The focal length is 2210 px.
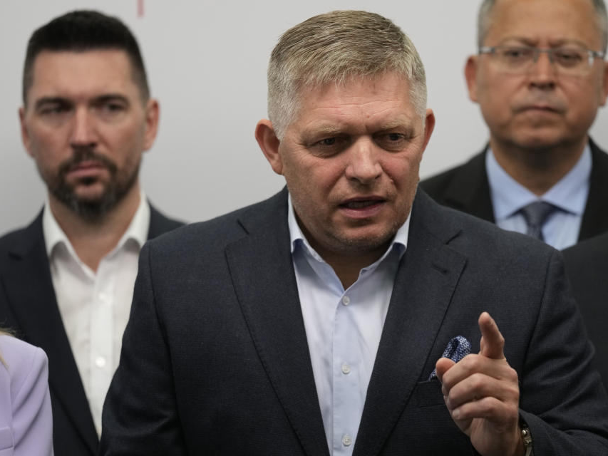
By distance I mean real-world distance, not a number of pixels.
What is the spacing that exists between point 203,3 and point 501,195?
1636mm

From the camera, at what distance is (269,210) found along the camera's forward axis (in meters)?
5.71

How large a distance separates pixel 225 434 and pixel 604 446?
887 millimetres

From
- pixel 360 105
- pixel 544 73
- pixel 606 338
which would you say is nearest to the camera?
pixel 360 105

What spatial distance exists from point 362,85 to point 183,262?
707 mm

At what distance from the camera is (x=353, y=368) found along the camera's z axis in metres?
5.20

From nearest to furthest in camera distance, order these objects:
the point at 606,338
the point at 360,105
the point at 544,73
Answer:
the point at 360,105 < the point at 606,338 < the point at 544,73

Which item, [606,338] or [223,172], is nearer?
[606,338]

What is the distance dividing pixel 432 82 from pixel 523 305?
11.9 ft

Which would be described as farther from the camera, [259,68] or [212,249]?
[259,68]

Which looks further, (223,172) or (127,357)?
(223,172)

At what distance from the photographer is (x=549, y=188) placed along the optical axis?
25.7 ft

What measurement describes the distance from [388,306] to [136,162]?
2562 mm

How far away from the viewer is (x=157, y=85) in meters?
8.84

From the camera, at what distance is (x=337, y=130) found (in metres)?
5.12

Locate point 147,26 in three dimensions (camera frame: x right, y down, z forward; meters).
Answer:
(-0.62, -0.80, 8.81)

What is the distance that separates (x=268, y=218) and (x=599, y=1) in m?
2.63

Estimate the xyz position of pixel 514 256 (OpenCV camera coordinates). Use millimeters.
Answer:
(510, 70, 5350)

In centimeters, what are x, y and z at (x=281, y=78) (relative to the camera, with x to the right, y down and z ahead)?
(-6, -37, 539)

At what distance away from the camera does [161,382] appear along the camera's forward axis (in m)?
5.31

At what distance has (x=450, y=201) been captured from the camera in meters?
7.94

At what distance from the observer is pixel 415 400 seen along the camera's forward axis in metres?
5.06

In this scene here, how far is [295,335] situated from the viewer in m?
5.21
